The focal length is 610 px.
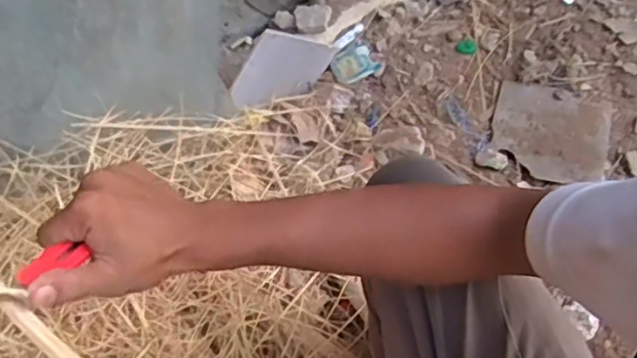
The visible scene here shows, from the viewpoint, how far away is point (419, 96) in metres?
1.180

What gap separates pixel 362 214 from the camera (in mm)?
442

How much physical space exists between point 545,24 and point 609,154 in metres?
0.325

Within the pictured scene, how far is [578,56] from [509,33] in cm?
14.4

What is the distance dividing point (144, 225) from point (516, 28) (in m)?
1.047

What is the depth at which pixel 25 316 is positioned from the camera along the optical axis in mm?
349

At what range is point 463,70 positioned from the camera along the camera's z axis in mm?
1220

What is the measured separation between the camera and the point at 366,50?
1207 mm

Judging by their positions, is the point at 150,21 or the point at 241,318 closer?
the point at 241,318

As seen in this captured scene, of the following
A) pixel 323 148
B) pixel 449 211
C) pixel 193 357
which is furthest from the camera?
pixel 323 148

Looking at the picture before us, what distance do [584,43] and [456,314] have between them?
913mm

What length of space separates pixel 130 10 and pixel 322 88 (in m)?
0.377

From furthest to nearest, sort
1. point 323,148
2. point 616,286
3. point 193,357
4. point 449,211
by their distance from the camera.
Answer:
point 323,148
point 193,357
point 449,211
point 616,286

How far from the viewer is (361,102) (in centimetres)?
117.4

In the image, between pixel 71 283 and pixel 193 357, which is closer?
pixel 71 283

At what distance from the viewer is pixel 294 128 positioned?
110.4 centimetres

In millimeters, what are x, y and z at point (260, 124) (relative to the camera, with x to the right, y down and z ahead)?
(-100, -93, 1086)

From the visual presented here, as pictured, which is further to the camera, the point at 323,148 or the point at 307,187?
the point at 323,148

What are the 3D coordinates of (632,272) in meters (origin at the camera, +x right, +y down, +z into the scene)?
(0.177, 0.052, 0.330)

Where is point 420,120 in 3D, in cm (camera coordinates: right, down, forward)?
(19.3, -10.9, 114.6)

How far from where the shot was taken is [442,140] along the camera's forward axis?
3.616 ft

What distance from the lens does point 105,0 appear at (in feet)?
3.017

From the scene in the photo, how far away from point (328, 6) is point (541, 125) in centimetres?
47.3
